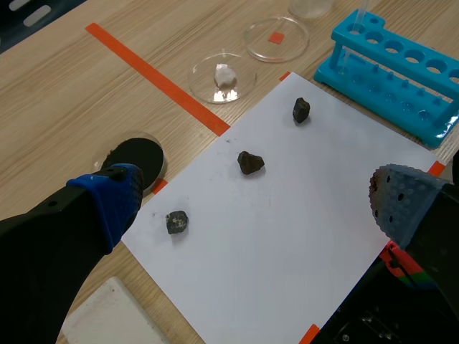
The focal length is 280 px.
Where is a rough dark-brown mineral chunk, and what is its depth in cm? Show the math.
Location: (251, 163)
Edge pixels: (246, 151), (255, 171)
Span in the image = √((255 − 246)² + (171 − 151)²) = 22 px
True span ≈ 2.4 cm
Depth = focal length × true span / span in the image = 280 × 2.4 / 22 = 30.5 cm
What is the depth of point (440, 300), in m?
0.238
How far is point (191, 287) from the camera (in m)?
0.266
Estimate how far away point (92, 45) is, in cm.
43.8
